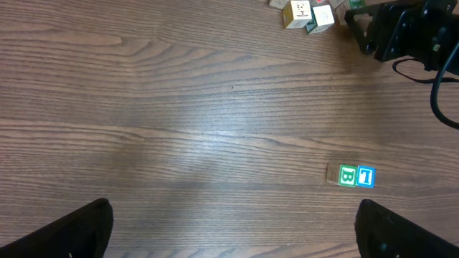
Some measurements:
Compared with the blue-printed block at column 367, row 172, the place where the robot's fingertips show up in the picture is lower.
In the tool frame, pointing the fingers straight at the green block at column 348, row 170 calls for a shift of 17.3 centimetres to the right and 13.2 centimetres down.
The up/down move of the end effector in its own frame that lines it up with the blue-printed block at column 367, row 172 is 13.7 centimetres down.
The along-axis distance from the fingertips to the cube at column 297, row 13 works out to 31.2 centimetres.
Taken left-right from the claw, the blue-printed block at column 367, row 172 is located 20.5 centimetres to the right.
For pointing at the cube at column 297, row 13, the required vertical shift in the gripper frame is up.
